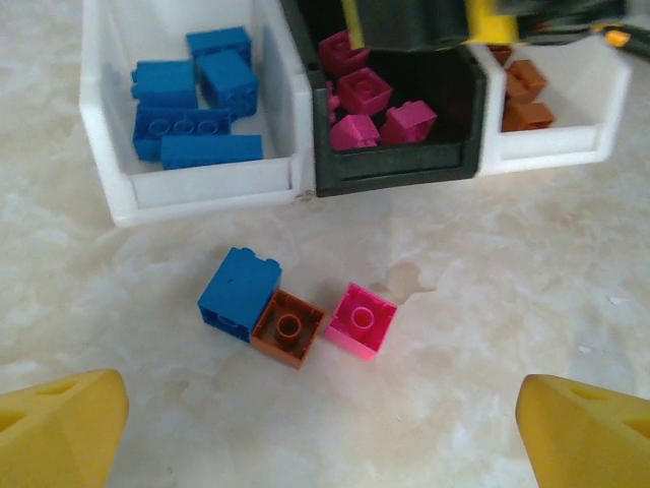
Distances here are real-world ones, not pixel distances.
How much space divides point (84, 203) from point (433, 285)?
0.24 m

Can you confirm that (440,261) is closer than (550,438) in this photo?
No

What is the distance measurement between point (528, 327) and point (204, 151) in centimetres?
24.1

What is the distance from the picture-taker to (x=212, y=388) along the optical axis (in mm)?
219

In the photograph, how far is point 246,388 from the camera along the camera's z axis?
221 millimetres

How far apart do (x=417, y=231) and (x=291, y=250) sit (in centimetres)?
9.3

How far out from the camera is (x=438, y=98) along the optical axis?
300mm

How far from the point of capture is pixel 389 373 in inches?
9.30

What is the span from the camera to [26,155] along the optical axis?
0.899ft

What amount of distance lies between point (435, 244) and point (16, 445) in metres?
0.26

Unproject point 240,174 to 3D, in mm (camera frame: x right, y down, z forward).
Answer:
(-47, -44, 239)

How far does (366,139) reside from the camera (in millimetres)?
289

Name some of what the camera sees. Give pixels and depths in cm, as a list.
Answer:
- blue brick (240, 293): 21.5 cm

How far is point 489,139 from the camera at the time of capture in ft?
0.90

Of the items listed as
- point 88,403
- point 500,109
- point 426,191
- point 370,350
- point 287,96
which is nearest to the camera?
point 88,403

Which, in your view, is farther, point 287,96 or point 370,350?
point 287,96

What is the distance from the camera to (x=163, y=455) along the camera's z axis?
0.20 m

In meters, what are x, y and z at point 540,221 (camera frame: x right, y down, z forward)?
(0.174, -0.020, 0.310)
